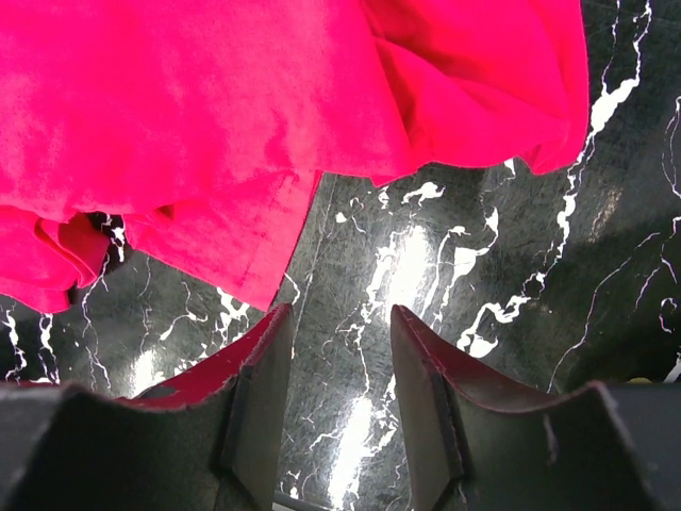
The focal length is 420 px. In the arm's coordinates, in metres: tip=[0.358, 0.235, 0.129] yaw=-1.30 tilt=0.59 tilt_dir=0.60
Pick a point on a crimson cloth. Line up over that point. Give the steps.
Crimson cloth: at (193, 119)
Where the gripper would land: (382, 233)
Gap right in the image: about -0.098 m
Gap up in the image: about 0.069 m
Image right, in the arm's axes = (cos(yaw), sin(yaw)) = (cos(-1.30), sin(-1.30)) = (0.267, -0.964)
Image up, in the arm's axes = (-sin(yaw), cos(yaw)) = (0.964, 0.267)
Move = gap right * image right + gap up * image up = -0.098 * (0.267, -0.964) + 0.069 * (0.964, 0.267) = (0.040, 0.113) m
Target = tip + move = (0.358, 0.235) + (0.040, 0.113) = (0.398, 0.348) m
Distance to move = sqrt(0.040^2 + 0.113^2) = 0.120 m
Lined up before moving (within 0.02 m)? 0.120 >= 0.02, so no
